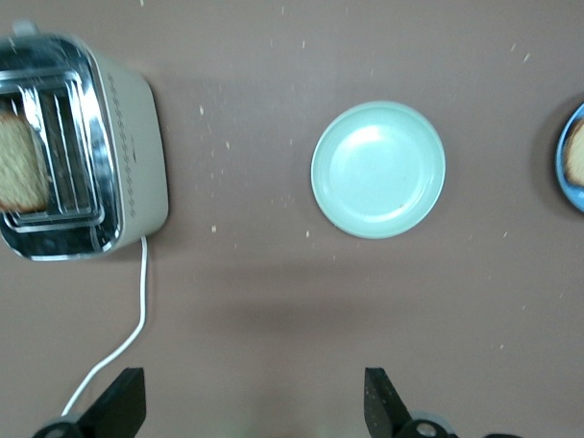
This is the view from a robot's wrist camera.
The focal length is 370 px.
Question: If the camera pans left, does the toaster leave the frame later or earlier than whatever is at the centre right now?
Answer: Later

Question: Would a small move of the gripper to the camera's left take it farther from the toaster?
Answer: No

